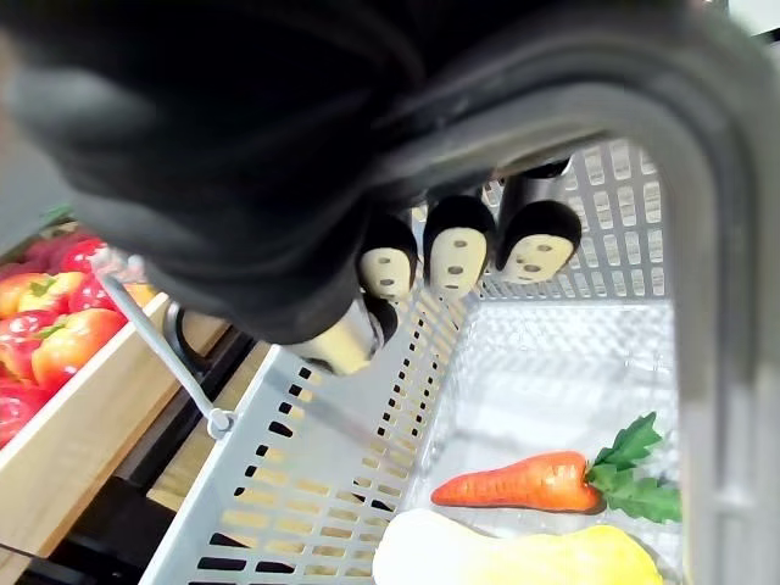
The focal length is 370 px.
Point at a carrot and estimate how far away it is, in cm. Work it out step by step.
Pixel: (549, 482)
Opposite edges: (450, 481), (585, 481)
Size in the image = 585 - 450 = 135 px
Real size ≈ 9.3 cm
Depth = focal length * real size / size in the image = 370 * 9.3 / 135 = 25.5 cm
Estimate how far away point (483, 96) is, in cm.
5.4
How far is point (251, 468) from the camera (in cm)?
19.3
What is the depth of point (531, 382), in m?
0.30
